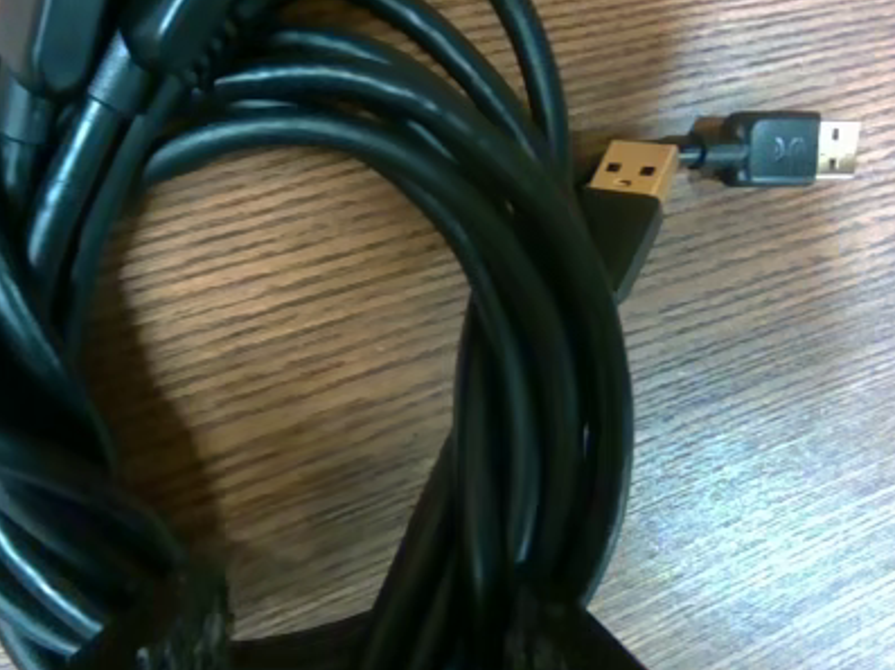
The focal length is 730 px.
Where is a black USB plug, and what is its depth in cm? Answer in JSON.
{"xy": [772, 150], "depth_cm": 14.6}
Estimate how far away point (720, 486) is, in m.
0.165
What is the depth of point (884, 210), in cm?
17.1
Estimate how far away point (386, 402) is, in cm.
13.4
